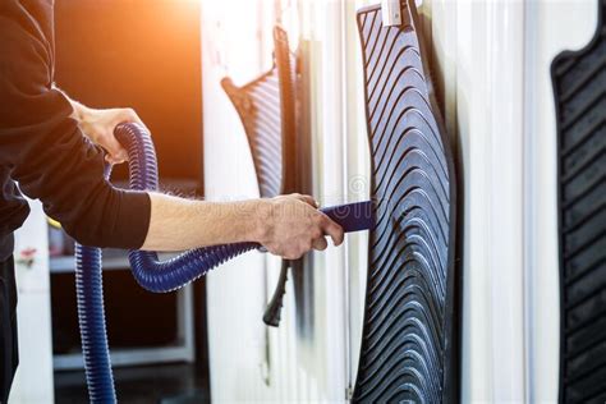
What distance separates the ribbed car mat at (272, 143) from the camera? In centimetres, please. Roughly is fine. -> It's about 233 cm away.
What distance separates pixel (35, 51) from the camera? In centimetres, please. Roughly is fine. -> It's about 168 cm away.
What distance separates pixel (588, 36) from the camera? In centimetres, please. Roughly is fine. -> It's about 135 cm away.
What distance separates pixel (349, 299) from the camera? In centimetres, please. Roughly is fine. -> It's about 204 cm away.
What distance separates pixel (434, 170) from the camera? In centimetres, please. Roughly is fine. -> It's about 163 cm away.
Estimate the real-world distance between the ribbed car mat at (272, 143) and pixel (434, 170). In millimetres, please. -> Approximately 756 mm.
